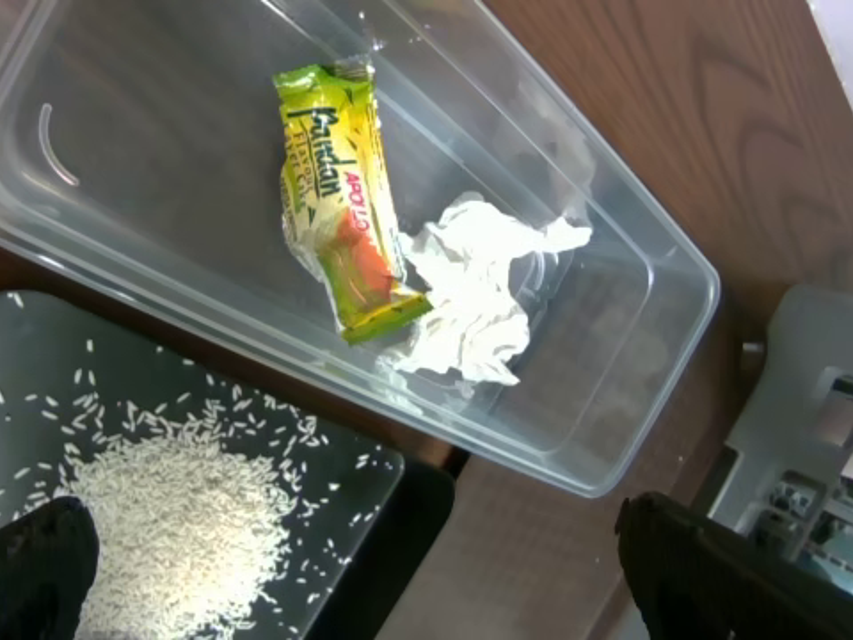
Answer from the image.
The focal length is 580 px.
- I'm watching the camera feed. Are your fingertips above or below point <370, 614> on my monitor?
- The fingertips appear above point <370, 614> in the camera image.
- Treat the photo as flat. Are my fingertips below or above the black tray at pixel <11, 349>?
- In the photo, the fingertips are below the black tray at pixel <11, 349>.
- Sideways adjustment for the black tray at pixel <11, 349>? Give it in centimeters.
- The lateral move that lines the hand up with the black tray at pixel <11, 349> is 14.1 cm left.
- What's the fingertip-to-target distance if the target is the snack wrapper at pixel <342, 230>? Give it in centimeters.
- The distance separating the snack wrapper at pixel <342, 230> from the fingertips is 19.1 cm.
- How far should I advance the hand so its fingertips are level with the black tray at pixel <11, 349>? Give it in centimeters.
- The gripper's remaining advance to be level with the black tray at pixel <11, 349> is 13.7 cm.
